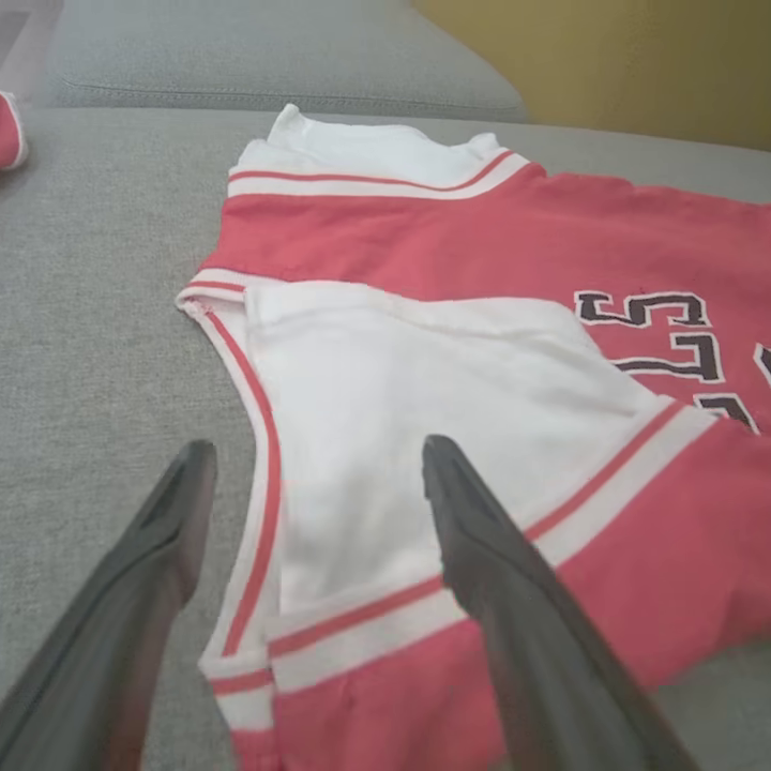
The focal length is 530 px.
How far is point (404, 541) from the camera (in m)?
0.142
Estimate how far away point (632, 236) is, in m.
0.249
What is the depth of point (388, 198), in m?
0.248
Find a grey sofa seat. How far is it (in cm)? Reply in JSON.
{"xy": [356, 57], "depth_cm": 56.0}
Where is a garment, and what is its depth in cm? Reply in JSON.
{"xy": [427, 285], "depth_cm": 20.9}
